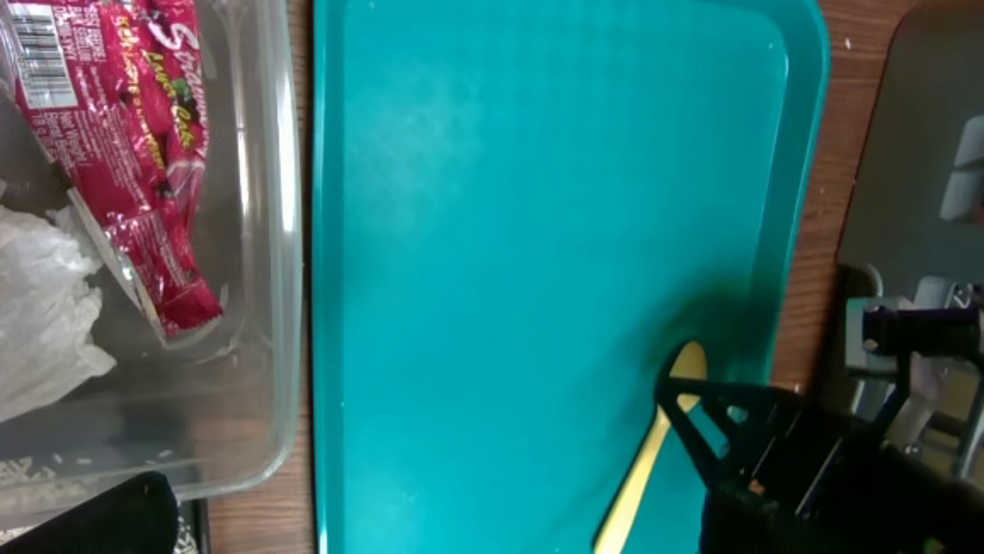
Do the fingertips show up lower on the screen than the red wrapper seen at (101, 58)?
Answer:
Yes.
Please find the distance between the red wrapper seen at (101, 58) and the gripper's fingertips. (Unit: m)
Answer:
The distance separating the red wrapper seen at (101, 58) from the fingertips is 0.209 m.
